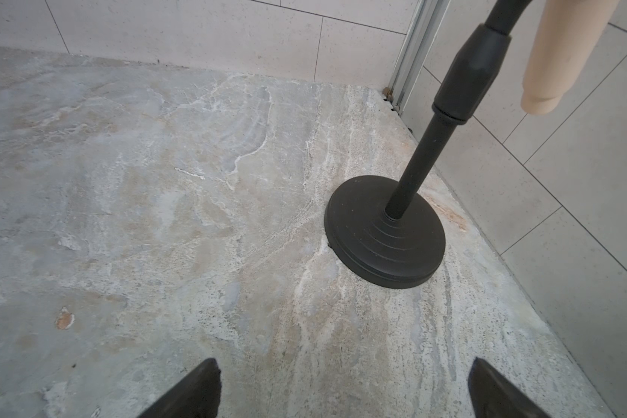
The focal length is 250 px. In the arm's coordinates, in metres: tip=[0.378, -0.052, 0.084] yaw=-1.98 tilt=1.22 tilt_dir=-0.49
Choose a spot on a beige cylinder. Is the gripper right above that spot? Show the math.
Beige cylinder: at (580, 7)
Spot straight below the gripper: (312, 408)
Error right in the image ≈ 0.105 m
Error up in the image ≈ 0.143 m
Image right, in the arm's axes = (cos(yaw), sin(yaw)) = (cos(-1.98), sin(-1.98)) = (-0.398, -0.917)
Image up, in the arm's axes = (-sin(yaw), cos(yaw)) = (0.917, -0.398)
Move = error right × image right + error up × image up = 0.105 × (-0.398, -0.917) + 0.143 × (0.917, -0.398) = (0.089, -0.153) m
New position = tip + move = (0.378, -0.052) + (0.089, -0.153) = (0.467, -0.205) m
Distance to move = √(0.089² + (-0.153)²) = 0.177 m
Lined up (within 0.02 m)? 0.177 ≥ 0.02, so no
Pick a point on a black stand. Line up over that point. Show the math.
Black stand: at (385, 231)
Spot straight below the gripper: (312, 408)
Error right in the image ≈ 0.053 m
Error up in the image ≈ 0.125 m
Image right, in the arm's axes = (cos(yaw), sin(yaw)) = (cos(-1.98), sin(-1.98)) = (-0.398, -0.917)
Image up, in the arm's axes = (-sin(yaw), cos(yaw)) = (0.917, -0.398)
Move = error right × image right + error up × image up = 0.053 × (-0.398, -0.917) + 0.125 × (0.917, -0.398) = (0.094, -0.098) m
New position = tip + move = (0.378, -0.052) + (0.094, -0.098) = (0.472, -0.150) m
Distance to move = √(0.094² + (-0.098)²) = 0.136 m
Lined up to begin with (within 0.02 m)? 0.136 ≥ 0.02, so no
